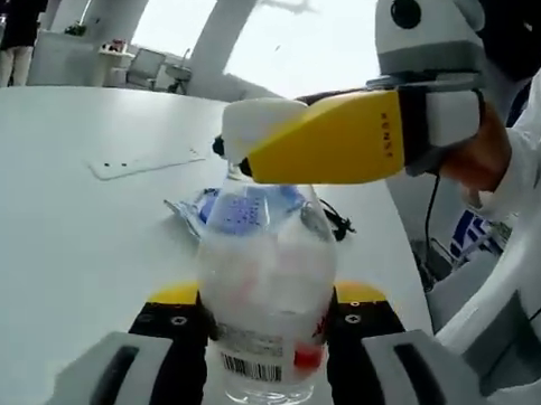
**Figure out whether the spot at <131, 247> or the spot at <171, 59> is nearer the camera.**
the spot at <131, 247>

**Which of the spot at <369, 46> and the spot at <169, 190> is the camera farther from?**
the spot at <369, 46>

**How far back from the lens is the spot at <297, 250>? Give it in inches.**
3.0in

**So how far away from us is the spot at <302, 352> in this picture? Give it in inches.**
3.2in

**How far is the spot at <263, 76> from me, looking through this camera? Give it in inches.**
97.3in

